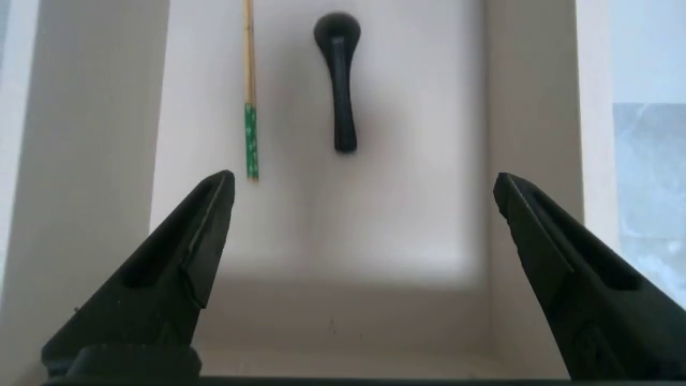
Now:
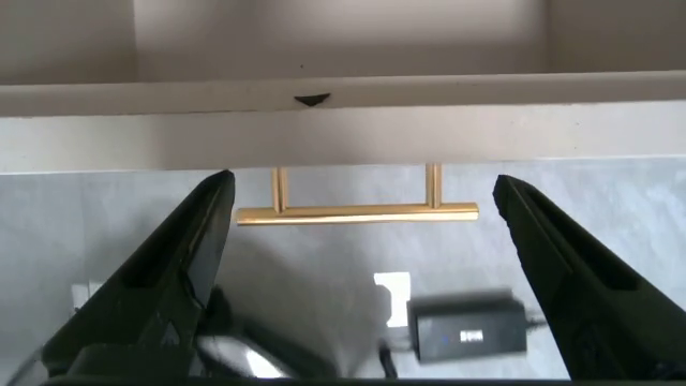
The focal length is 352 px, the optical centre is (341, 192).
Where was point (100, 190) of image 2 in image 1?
hidden
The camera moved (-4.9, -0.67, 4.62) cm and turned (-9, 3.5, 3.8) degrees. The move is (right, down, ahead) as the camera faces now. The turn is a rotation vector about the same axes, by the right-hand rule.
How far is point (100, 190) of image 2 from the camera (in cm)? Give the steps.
In image 1: hidden, so can't triangulate
Depth by eye ≈ 67.9 cm
